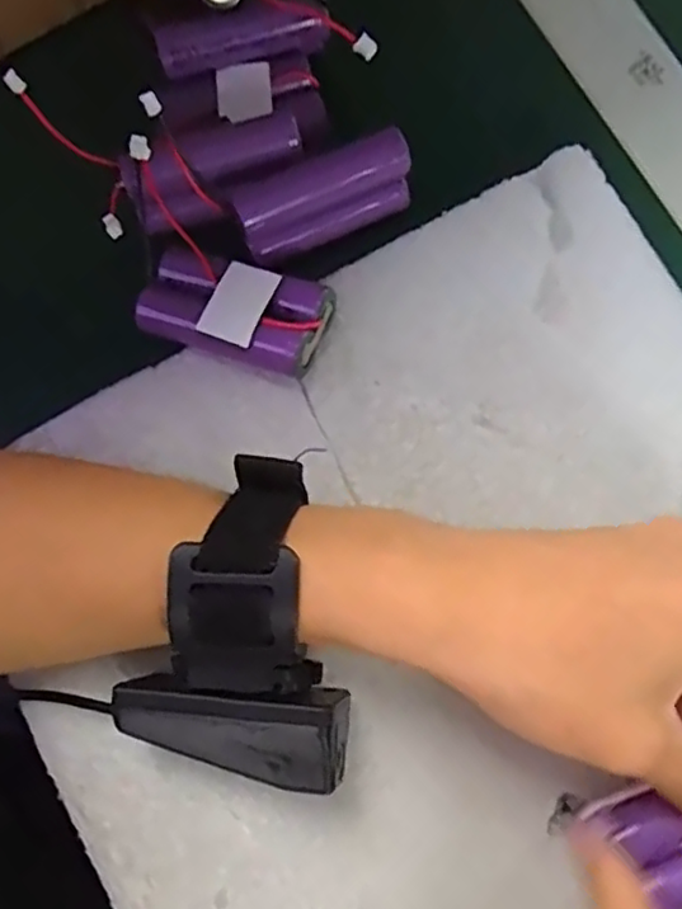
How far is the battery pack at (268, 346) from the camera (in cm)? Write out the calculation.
Endpoints: (147, 285), (323, 335)
True size ~ 6.6 cm
Size in the image = sqrt((323 - 147)**2 + (335 - 285)**2) = 183 px
Focal length ~ 750 px
Depth = focal length * true size / size in the image = 750 * 6.6 / 183 = 27.0 cm
